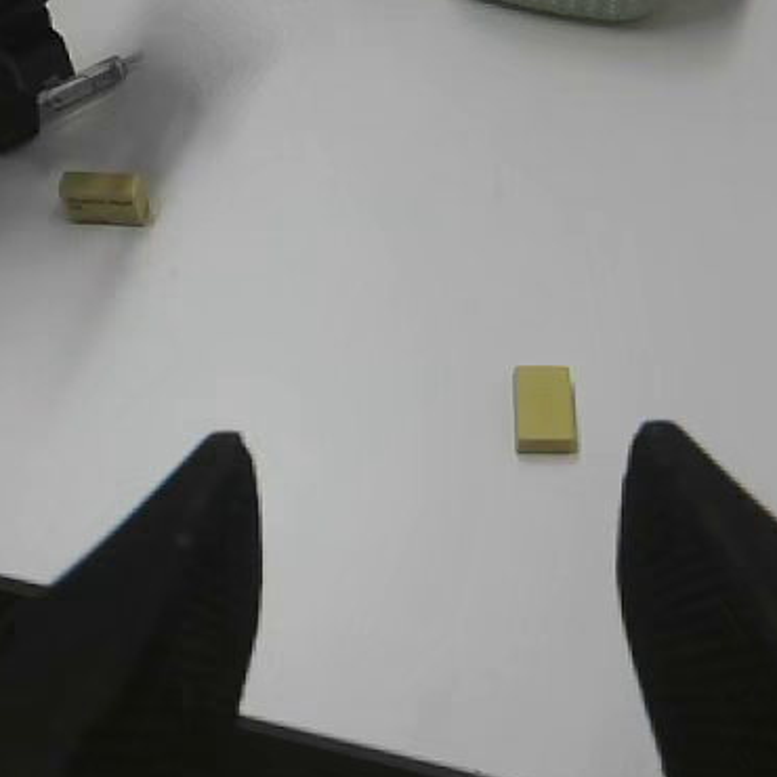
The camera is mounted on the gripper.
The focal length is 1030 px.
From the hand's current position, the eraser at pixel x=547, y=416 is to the right.
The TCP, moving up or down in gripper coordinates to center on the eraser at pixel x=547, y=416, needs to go 12.3 centimeters down.
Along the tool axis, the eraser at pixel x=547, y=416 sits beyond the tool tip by 22.2 centimeters.
